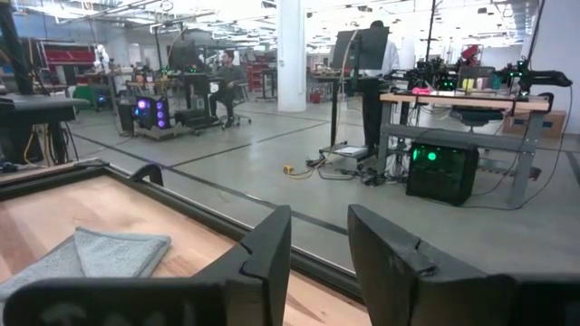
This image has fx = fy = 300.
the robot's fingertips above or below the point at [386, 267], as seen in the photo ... above
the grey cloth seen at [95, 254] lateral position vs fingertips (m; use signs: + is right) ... -0.268
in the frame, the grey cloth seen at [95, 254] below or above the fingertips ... below
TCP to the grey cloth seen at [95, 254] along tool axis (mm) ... 221
